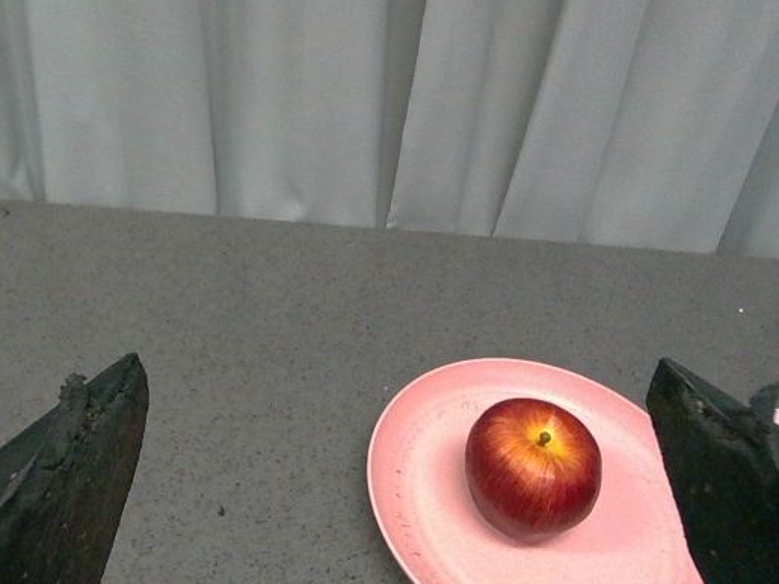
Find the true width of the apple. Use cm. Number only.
7.9

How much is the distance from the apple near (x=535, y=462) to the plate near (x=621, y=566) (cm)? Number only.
9.6

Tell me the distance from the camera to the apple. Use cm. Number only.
34.7

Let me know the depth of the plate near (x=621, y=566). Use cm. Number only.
36.8

